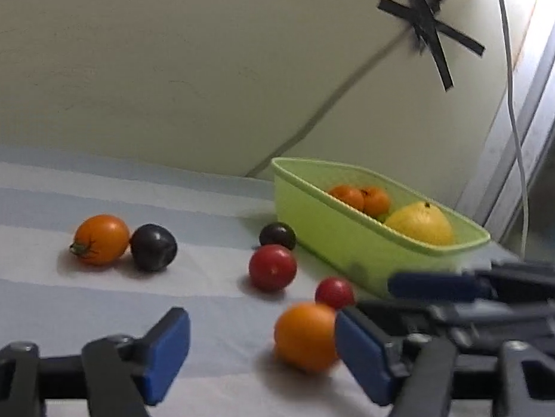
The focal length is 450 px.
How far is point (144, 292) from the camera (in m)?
0.230
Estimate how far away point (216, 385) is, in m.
0.184
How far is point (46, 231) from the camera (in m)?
0.250
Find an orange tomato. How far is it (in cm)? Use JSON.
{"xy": [376, 198], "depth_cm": 44.1}
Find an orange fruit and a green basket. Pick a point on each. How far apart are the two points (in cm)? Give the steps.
Orange fruit: pixel (306, 327), depth ≈ 20.0 cm
Green basket: pixel (355, 244), depth ≈ 31.4 cm
Offset across the image ≈ 5.4 cm
Depth offset = 31.4 - 20.0 = 11.4 cm
Straight-line distance = √(offset across the image² + depth offset²) = √(5.4² + 11.4²) = 12.6 cm
